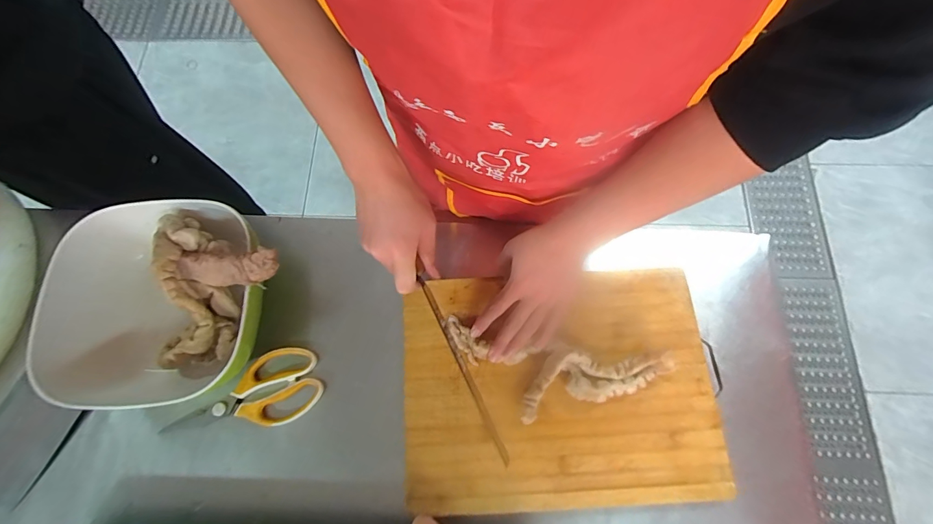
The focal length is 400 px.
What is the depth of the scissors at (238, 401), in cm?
51.9
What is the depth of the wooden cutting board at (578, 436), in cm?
49.1
